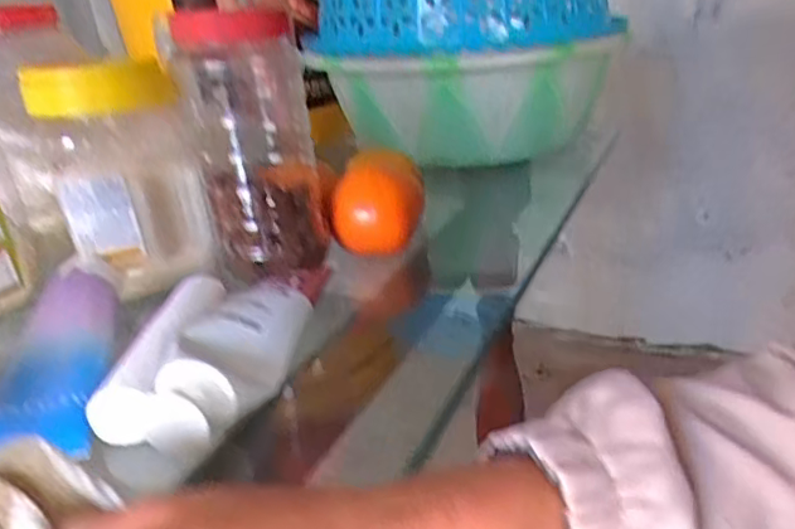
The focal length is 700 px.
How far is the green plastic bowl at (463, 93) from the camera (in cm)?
76.8
